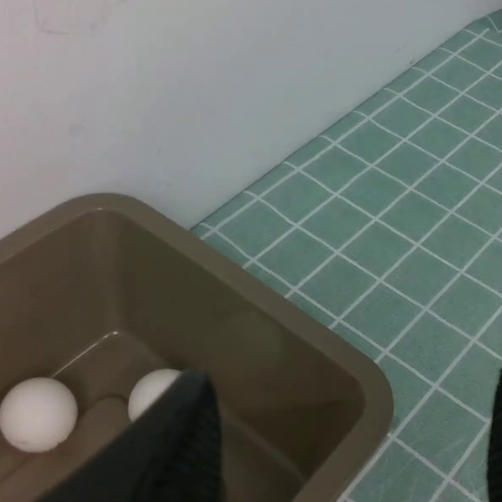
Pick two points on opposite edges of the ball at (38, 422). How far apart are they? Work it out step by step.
True span ≈ 3.9 cm
Edges: (38, 378), (38, 452)
Span in pixels = 452 - 378 = 74 px
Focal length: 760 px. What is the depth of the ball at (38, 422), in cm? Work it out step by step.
Distance from the camera = focal length * true span / span in pixels = 760 * 3.9 / 74 = 40.1 cm
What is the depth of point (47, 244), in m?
0.421
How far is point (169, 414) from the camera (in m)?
0.098
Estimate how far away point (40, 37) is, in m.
0.370
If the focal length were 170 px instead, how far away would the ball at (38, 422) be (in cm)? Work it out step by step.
Distance from the camera = focal length * true span / span in pixels = 170 * 3.9 / 74 = 9.0 cm
